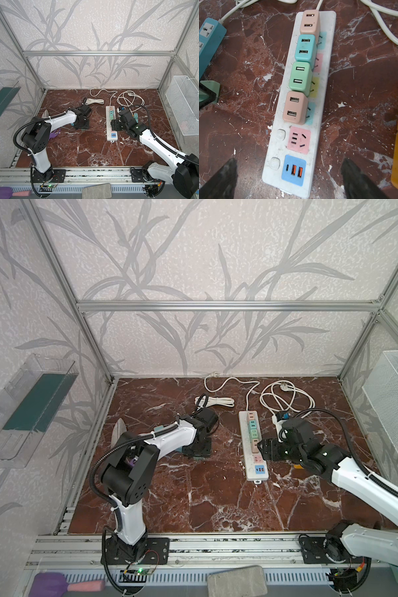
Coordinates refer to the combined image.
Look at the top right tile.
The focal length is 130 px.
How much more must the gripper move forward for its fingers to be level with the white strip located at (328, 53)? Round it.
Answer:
About 17 cm.
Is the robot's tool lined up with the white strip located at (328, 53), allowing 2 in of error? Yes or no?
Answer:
no
